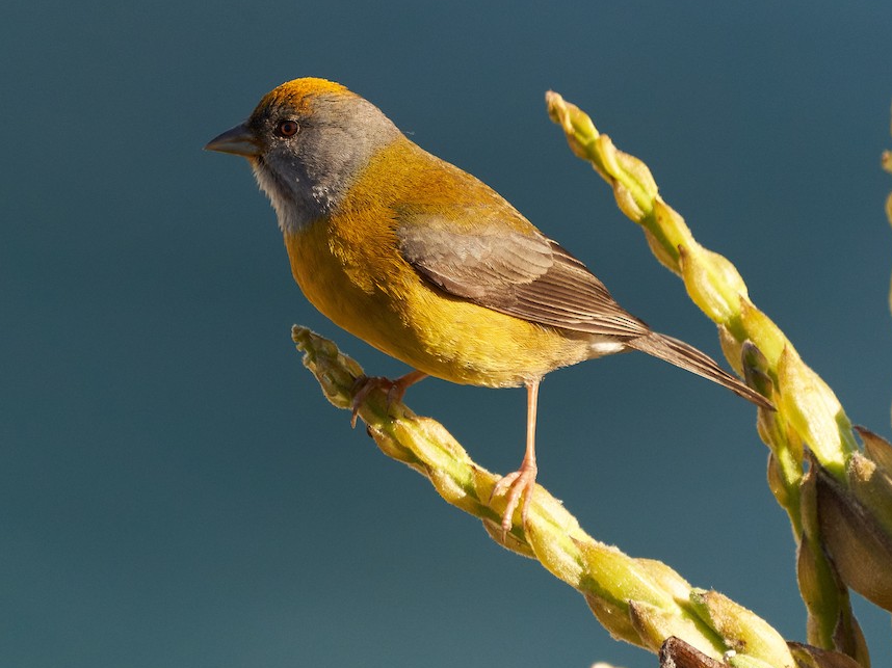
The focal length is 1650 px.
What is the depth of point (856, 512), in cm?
27.0
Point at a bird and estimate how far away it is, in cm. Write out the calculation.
Pixel: (434, 262)
Edges: (244, 122), (768, 406)
Size in the image = sqrt((768 - 244)**2 + (406 - 122)**2) = 596 px
True size ~ 14.9 cm
Distance = focal length * true size / size in the image = 1650 * 14.9 / 596 = 41.2 cm
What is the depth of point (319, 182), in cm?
42.3
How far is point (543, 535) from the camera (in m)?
0.271
